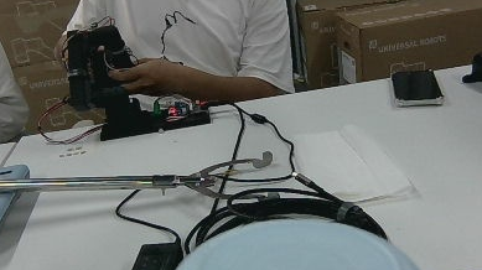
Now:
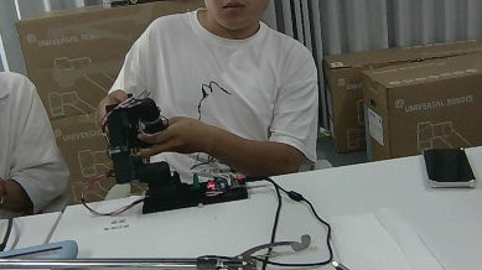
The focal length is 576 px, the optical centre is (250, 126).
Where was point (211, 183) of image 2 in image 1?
[172, 109]
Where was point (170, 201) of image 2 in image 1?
[129, 128]
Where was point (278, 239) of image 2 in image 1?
[239, 158]
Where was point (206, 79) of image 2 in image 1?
[169, 9]
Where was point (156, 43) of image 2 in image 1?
out of view
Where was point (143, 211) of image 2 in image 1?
[101, 138]
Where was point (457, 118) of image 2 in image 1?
[431, 59]
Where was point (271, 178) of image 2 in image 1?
[235, 104]
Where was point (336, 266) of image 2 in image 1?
[295, 176]
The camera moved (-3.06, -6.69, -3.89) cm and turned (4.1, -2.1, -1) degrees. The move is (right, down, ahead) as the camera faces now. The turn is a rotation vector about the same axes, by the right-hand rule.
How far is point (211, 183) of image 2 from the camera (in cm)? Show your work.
In image 1: (172, 109)
Lens distortion: small
Corrected for the turn = (172, 109) rotated by (-4.1, 2.1, 1) degrees = (193, 149)
Shift in y = 149 - 183 = -34 px
Pixels from centre = 149 - 126 = 23 px
Depth = (focal length · move down - pixels from centre · move ahead) / shift = (576 · (-6.69) - 23 · (-3.89)) / (-34) = (-3853.44 - (-89.47)) / (-34) = -3763.97 / (-34) = 110.7 cm
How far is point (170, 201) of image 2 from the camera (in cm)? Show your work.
In image 1: (129, 128)
Lens distortion: small
Corrected for the turn = (129, 128) rotated by (-4.1, 2.1, 1) degrees = (150, 167)
Shift in y = 167 - 201 = -34 px
Pixels from centre = 167 - 126 = 41 px
Depth = (focal length · move down - pixels from centre · move ahead) / shift = (576 · (-6.69) - 41 · (-3.89)) / (-34) = (-3853.44 - (-159.49)) / (-34) = -3693.95 / (-34) = 108.6 cm
